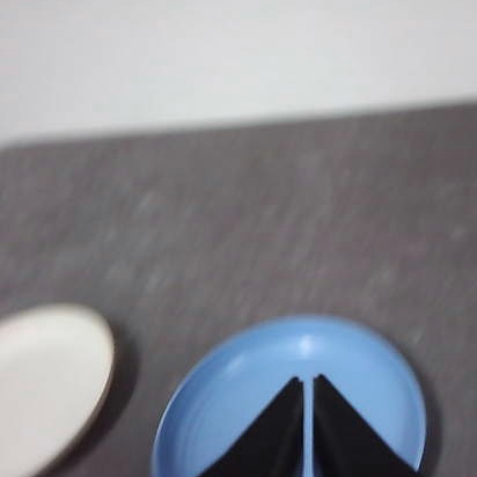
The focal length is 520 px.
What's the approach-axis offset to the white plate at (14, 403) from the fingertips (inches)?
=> 11.5 in ahead.
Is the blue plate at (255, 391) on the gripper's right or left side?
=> Left, judging by the image.
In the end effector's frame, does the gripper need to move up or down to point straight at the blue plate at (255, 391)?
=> In the gripper frame, pointing straight at the blue plate at (255, 391) requires the gripper to move down.
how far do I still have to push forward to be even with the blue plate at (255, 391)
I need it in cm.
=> About 26.0 cm.
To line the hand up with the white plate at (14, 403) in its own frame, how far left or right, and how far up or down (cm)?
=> You'd move 26.2 cm to the left and 21.2 cm down.
